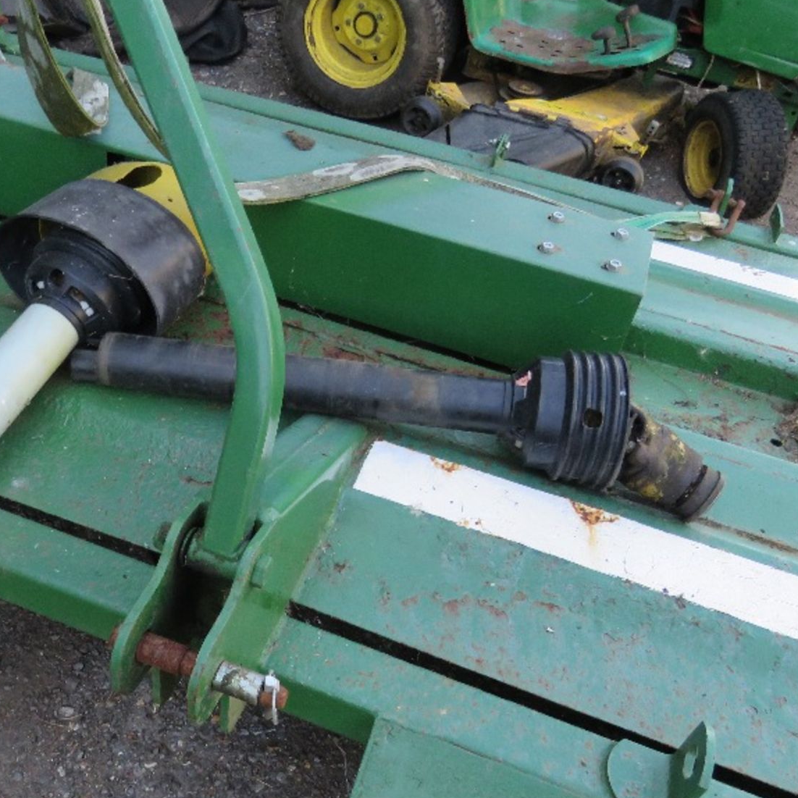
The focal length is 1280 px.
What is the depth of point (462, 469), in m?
1.549
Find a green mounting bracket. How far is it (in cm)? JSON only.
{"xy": [276, 552], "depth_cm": 132.3}
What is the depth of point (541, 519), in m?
1.500
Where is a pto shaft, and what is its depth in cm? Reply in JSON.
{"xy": [521, 411], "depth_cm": 149.2}
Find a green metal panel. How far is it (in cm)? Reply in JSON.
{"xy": [292, 234], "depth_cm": 166.8}
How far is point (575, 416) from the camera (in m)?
1.444
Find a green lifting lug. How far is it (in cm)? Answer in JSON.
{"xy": [662, 775], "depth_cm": 130.0}
